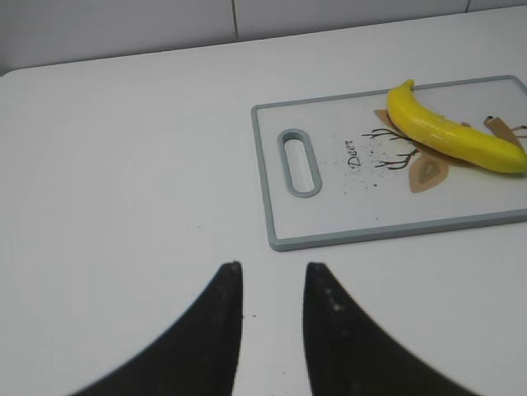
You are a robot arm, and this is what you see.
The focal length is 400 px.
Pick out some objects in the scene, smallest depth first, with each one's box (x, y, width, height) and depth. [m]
- yellow banana: [388, 80, 139, 93]; 0.461 m
- gray cutting board: [252, 76, 275, 175]; 0.469 m

